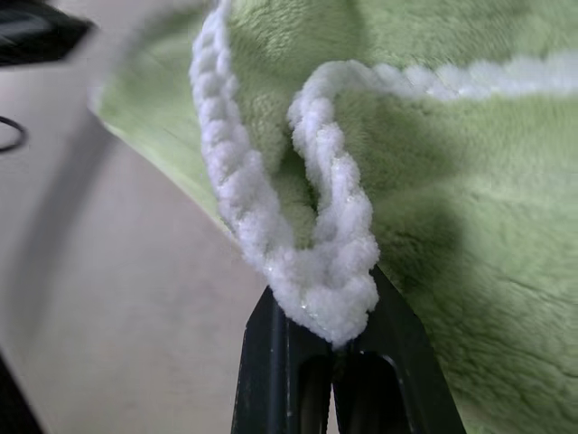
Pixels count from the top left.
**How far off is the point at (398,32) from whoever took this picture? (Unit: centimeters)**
10.3 cm.

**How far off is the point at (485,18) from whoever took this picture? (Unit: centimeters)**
9.3 cm.

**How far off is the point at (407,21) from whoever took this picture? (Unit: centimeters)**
10.1 cm.

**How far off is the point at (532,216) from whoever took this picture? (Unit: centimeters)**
7.6 cm.

